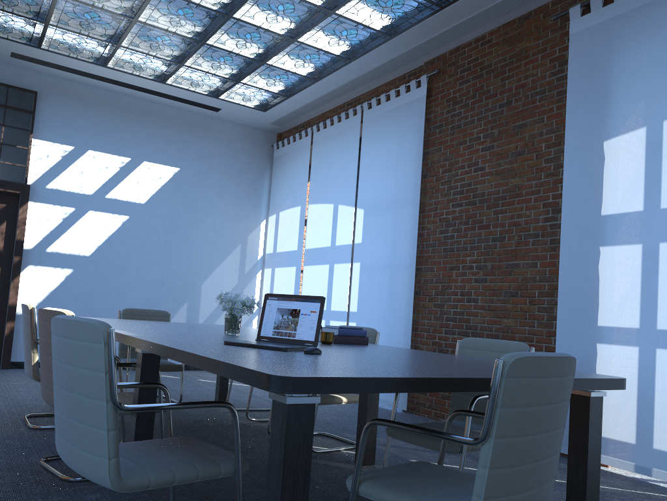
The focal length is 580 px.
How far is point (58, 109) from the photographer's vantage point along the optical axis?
26.1ft

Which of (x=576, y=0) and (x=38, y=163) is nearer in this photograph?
(x=576, y=0)

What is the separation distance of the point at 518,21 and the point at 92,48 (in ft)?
16.3

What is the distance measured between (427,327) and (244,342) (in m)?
3.62

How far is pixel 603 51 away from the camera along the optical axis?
15.4 ft

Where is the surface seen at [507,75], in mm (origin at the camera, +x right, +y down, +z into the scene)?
(1694, -1925, 5632)

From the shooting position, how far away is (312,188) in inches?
332

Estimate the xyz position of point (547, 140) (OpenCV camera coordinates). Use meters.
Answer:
(1.91, -1.19, 5.16)

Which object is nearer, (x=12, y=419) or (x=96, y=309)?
(x=12, y=419)

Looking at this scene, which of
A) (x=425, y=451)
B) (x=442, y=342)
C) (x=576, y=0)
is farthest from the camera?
(x=442, y=342)

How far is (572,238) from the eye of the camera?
4.76 meters

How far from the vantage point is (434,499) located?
1.96 metres

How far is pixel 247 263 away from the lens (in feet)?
31.0

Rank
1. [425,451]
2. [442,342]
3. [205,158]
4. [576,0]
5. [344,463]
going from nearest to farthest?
[344,463]
[425,451]
[576,0]
[442,342]
[205,158]

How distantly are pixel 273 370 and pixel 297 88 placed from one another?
6.63 metres

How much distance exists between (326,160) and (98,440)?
21.8 feet

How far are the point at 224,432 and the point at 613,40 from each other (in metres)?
4.43

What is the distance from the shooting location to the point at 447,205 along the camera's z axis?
614 cm

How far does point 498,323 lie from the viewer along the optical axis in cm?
541

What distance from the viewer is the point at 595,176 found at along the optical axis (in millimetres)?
4637

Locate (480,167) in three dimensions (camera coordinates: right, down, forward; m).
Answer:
(1.48, -1.06, 5.80)

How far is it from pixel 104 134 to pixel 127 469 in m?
7.28

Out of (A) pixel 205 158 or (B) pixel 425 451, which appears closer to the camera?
(B) pixel 425 451
